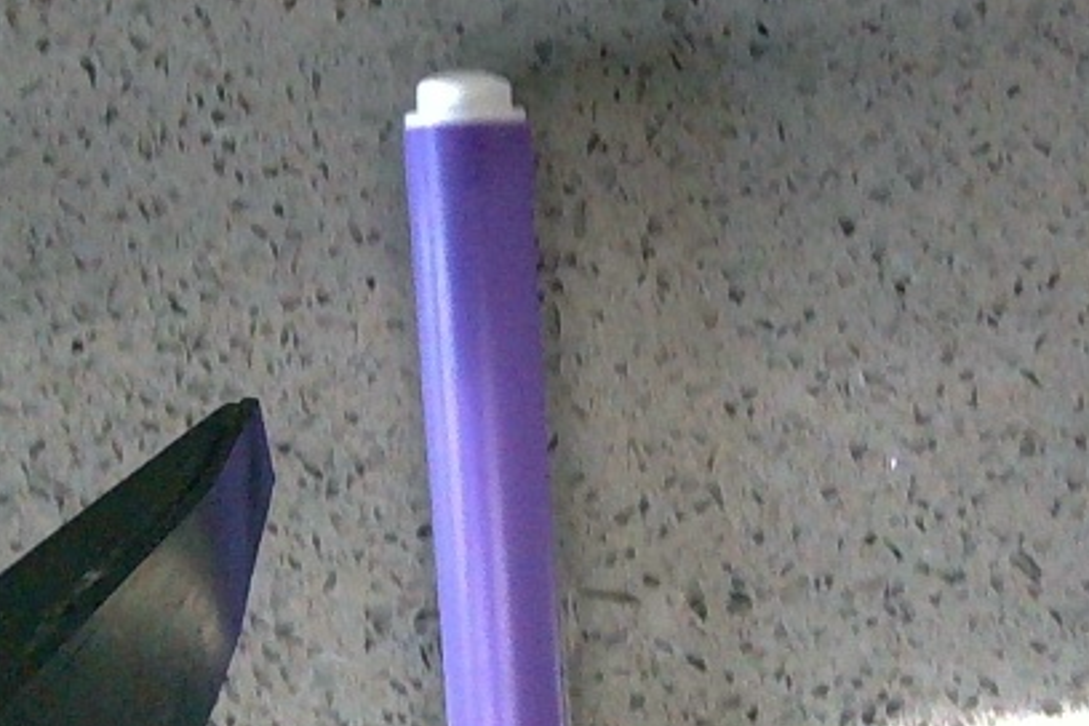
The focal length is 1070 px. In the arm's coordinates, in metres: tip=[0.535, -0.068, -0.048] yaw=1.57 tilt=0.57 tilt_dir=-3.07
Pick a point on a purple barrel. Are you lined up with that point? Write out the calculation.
Purple barrel: at (484, 503)
Where the gripper would land: (667, 393)
Gap right in the picture ≈ -0.023 m
Gap up in the picture ≈ -0.013 m
Picture right, in the arm's axes = (cos(yaw), sin(yaw)) = (cos(1.57), sin(1.57)) = (0.001, 1.000)
Picture up, in the arm's axes = (-sin(yaw), cos(yaw)) = (-1.000, 0.001)
Move = gap right · picture right + gap up · picture up = -0.023 · (0.001, 1.000) + (-0.013) · (-1.000, 0.001) = (0.013, -0.023) m
Target = tip + move = (0.535, -0.068) + (0.013, -0.023) = (0.548, -0.091) m
Length of the move = √(0.013² + (-0.023)²) = 0.026 m
Lined up (within 0.02 m)? 0.026 ≥ 0.02, so no
